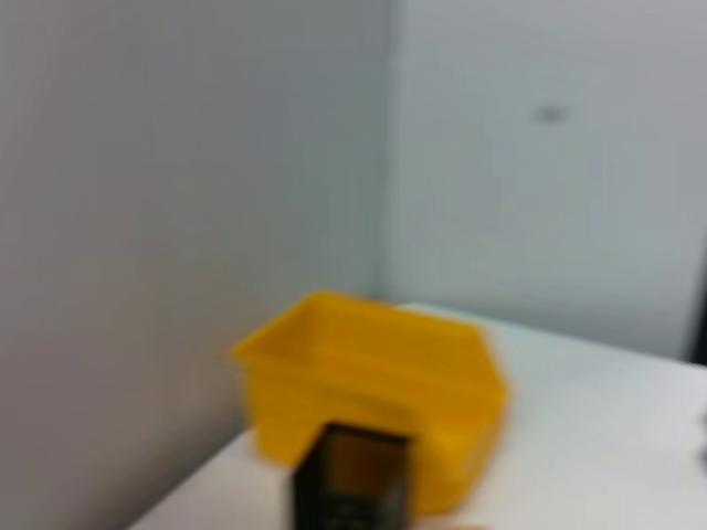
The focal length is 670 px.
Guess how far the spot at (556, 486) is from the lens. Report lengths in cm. Estimated at 59.1 centimetres.
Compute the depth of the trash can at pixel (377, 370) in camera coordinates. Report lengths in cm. 67.4 centimetres, roughly.
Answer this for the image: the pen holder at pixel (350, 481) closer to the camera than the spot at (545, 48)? yes
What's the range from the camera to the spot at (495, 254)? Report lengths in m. Looks like 0.880 metres.
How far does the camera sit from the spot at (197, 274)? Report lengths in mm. 623 millimetres or so.
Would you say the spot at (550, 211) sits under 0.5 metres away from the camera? no
